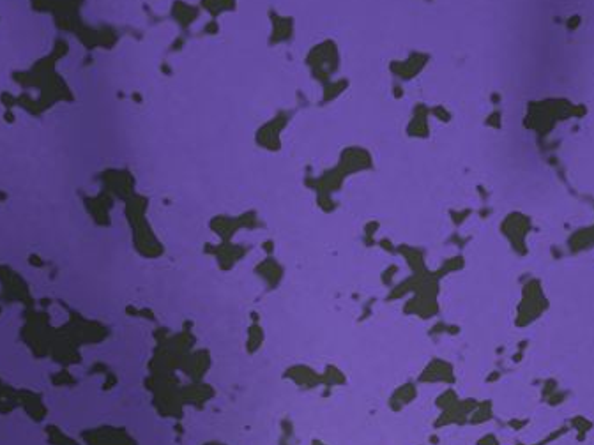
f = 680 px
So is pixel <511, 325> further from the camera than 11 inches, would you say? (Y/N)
N
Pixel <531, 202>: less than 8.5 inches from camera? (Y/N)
Y
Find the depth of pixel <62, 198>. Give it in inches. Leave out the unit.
5.0
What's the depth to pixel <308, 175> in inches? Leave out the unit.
5.0
